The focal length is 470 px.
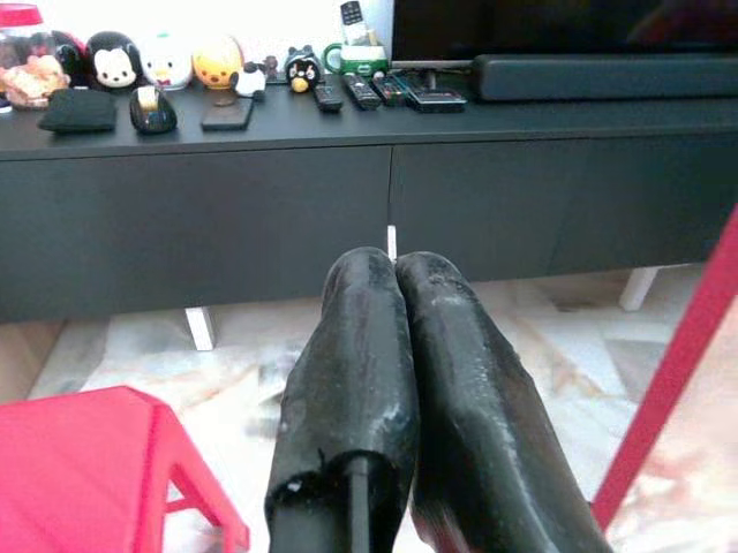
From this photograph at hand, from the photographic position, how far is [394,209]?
2.851ft

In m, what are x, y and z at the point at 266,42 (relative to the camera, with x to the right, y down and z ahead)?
(-0.217, -0.500, 1.034)

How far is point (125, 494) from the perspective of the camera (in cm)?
41.9

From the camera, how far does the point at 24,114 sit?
0.83m

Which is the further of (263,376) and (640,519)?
(263,376)

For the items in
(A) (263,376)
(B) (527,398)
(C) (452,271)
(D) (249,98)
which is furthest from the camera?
(A) (263,376)

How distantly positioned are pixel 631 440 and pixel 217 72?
3.148 feet

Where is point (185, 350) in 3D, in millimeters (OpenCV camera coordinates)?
(-434, 203, 1122)

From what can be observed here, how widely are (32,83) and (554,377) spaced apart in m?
1.21

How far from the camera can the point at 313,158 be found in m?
0.80

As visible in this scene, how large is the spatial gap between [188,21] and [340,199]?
21.15 inches

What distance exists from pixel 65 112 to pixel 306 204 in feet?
1.39

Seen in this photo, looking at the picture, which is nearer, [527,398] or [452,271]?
[527,398]

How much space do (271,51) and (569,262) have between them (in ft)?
2.66

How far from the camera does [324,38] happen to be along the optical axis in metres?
1.05

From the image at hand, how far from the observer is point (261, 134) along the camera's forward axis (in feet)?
2.58

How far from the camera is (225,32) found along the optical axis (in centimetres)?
101.0

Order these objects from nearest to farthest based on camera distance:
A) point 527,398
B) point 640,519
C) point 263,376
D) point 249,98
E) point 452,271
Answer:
point 527,398 → point 452,271 → point 640,519 → point 249,98 → point 263,376

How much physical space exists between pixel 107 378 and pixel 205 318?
0.25 metres

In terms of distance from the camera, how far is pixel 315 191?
0.83 m

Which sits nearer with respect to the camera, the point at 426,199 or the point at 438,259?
the point at 438,259

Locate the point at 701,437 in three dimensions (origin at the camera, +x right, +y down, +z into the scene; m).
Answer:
(0.189, 0.096, 0.257)

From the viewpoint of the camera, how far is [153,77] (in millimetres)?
941
